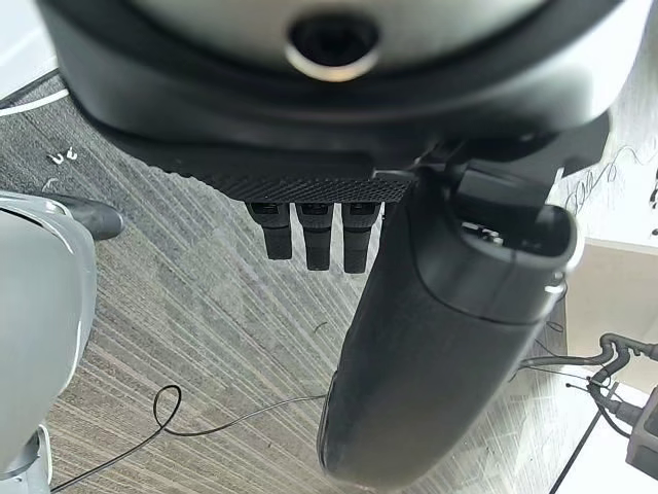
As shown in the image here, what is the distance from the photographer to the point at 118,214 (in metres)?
0.52

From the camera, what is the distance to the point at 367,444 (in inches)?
2.93

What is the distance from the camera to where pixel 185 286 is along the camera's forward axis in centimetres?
60.2

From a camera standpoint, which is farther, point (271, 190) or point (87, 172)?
point (87, 172)

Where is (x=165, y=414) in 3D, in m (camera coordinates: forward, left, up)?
(0.640, 0.367, -0.319)

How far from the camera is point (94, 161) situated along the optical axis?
0.49 metres

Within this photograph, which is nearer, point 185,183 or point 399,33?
point 399,33

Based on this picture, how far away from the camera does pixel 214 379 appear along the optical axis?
0.68m

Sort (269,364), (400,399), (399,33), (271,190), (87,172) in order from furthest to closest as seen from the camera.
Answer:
(269,364) → (87,172) → (271,190) → (400,399) → (399,33)

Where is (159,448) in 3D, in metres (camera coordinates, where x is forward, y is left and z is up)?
(0.651, 0.385, -0.396)

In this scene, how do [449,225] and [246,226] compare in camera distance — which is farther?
[246,226]

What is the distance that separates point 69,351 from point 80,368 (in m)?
0.50

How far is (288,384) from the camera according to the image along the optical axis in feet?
2.56

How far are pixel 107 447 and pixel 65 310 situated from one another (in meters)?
0.62

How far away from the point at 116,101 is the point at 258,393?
0.79m

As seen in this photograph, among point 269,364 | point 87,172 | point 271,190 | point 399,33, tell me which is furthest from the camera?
point 269,364

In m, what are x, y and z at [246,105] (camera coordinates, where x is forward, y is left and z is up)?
(0.048, 0.015, 0.024)

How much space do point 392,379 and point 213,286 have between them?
0.63 m

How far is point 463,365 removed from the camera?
0.06 meters

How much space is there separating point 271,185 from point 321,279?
67.1 cm

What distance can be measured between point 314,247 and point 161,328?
54.0 cm

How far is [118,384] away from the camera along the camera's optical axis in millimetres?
581

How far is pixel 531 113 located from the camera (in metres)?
0.05
